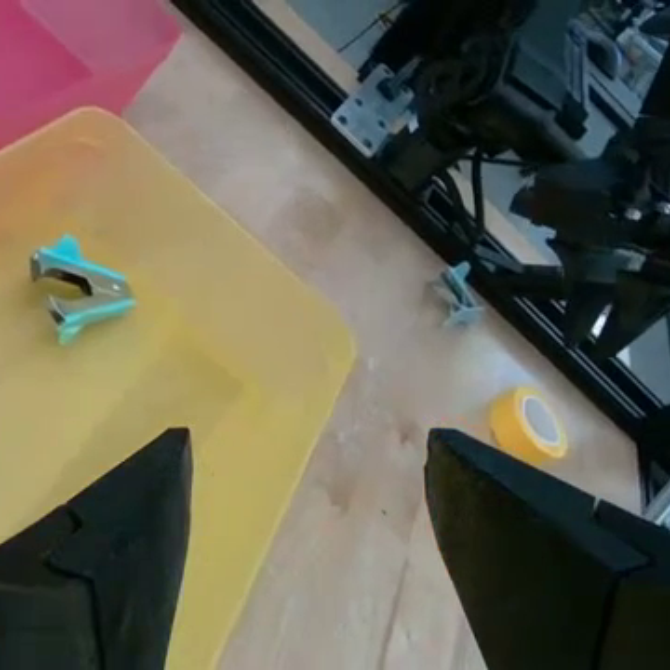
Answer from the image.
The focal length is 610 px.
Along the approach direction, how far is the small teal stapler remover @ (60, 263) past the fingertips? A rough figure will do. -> About 19 centimetres, forward only.
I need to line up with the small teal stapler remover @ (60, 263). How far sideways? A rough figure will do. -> Looks like 10 centimetres left.
